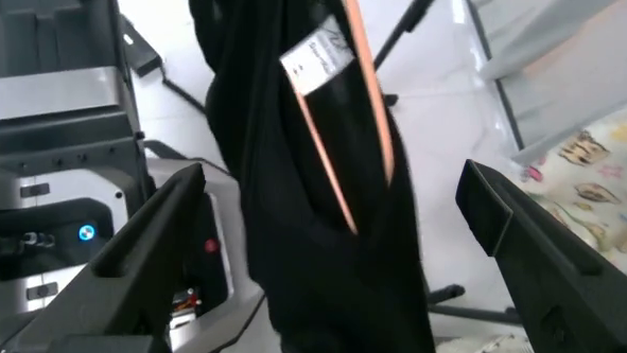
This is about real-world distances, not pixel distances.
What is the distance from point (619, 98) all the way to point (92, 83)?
4.622 ft

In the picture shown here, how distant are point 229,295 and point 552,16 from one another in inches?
54.28

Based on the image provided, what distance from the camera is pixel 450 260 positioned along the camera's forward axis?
122.0 cm

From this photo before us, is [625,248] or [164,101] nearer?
[625,248]

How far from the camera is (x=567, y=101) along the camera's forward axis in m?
1.24

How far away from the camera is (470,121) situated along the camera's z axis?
1.41 m

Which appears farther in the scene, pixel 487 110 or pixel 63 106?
pixel 487 110

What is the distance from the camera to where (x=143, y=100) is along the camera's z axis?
3.699 feet

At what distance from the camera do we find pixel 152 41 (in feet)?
3.90

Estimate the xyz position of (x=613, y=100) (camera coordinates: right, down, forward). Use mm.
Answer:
(957, -243, 1102)

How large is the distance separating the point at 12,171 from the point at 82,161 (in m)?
0.07

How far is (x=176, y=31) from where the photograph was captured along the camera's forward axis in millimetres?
1221

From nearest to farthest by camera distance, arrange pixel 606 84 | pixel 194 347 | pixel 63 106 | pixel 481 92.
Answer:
pixel 63 106 → pixel 194 347 → pixel 606 84 → pixel 481 92

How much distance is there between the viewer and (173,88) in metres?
1.16

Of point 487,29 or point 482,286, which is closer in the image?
point 482,286

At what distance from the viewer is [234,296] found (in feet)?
2.63

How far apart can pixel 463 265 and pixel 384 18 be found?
3.403 ft

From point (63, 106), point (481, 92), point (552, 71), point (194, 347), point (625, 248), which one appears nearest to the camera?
point (63, 106)

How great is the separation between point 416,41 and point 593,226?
1.14 meters

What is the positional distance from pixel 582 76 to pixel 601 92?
8.4cm

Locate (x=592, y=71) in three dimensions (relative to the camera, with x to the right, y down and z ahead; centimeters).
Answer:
(93.2, -35.1, 115.5)

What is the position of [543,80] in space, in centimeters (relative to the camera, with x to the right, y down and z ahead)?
(87.6, -36.7, 131.4)

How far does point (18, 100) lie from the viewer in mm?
366
